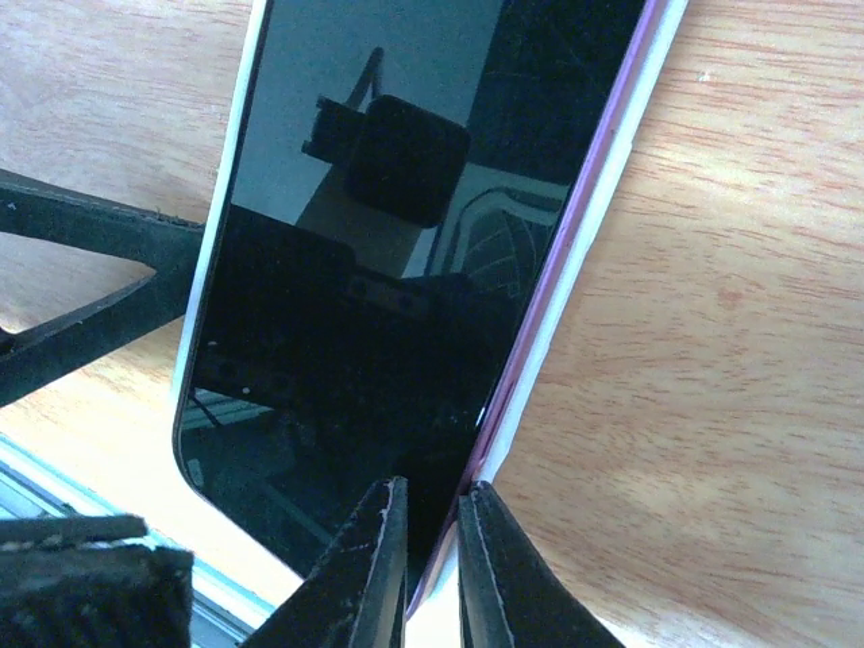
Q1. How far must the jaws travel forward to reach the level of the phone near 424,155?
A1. 2.4 centimeters

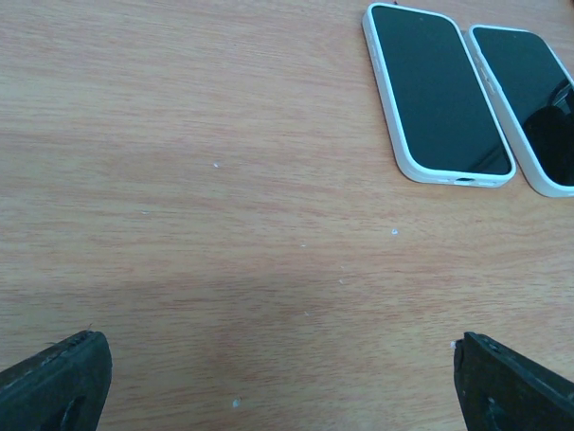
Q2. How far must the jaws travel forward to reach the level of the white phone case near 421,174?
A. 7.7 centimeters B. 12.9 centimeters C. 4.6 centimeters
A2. B. 12.9 centimeters

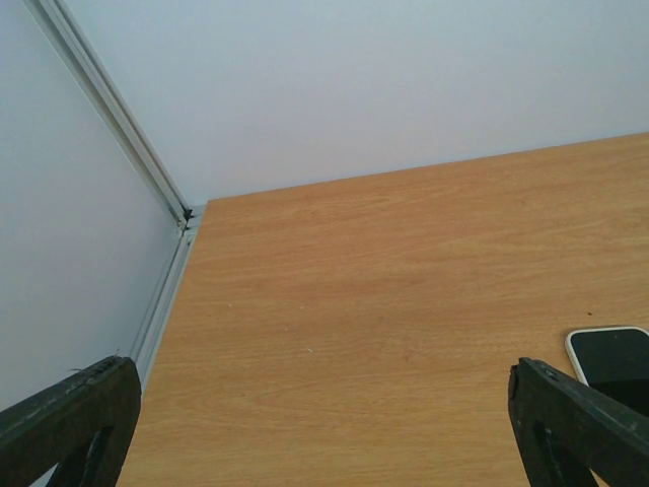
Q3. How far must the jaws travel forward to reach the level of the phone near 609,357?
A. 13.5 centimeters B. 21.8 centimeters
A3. B. 21.8 centimeters

